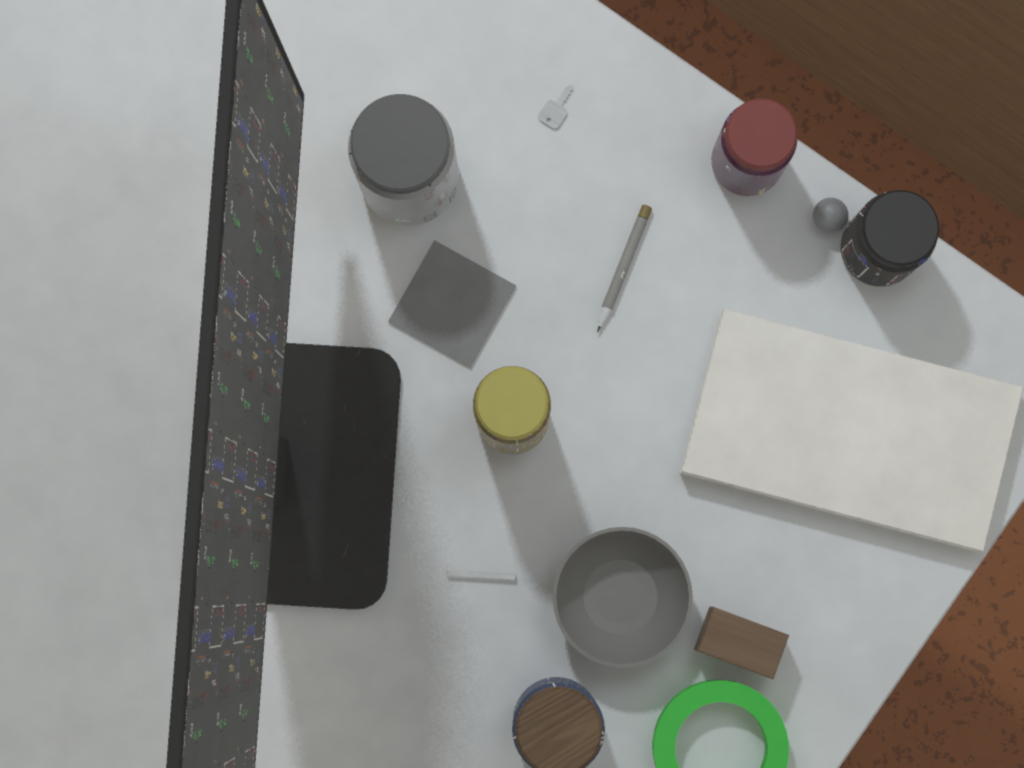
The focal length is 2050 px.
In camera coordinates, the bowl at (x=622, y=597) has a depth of 1.71 meters.
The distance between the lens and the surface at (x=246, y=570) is 1.43 meters.
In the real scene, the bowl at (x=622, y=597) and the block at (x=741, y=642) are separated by 0.11 meters, point to point.
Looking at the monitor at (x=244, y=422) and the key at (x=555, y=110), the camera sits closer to the monitor.
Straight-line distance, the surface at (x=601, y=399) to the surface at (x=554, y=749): 0.31 meters.
